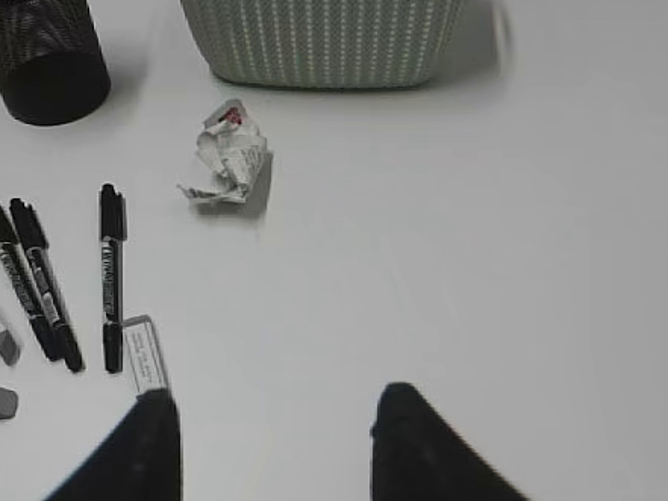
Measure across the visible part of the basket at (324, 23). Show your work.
Physical size ≈ 17.5 cm
Edges: (190, 22), (458, 22)
Size in the image = 458 − 190 = 268 px
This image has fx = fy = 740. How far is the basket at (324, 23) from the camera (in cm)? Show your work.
Depth = focal length × physical size / size in the image = 740 × 17.5 / 268 = 48.3 cm
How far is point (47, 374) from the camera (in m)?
0.388
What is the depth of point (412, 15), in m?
0.467
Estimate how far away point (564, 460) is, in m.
0.344
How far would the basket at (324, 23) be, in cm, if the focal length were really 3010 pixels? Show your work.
Depth = focal length × physical size / size in the image = 3010 × 17.5 / 268 = 196.5 cm
